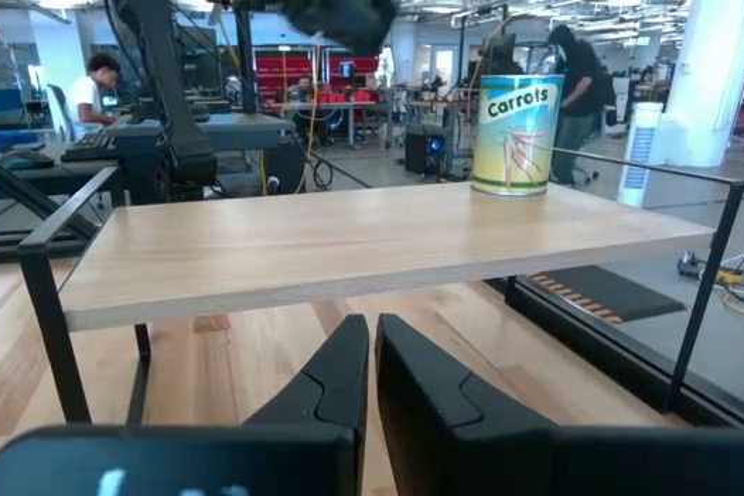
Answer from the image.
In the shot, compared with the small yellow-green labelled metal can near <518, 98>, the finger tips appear lower.
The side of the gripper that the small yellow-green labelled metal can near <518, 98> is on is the right.
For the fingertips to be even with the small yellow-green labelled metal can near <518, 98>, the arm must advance 31.5 centimeters.
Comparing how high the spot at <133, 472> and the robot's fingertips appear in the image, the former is lower.
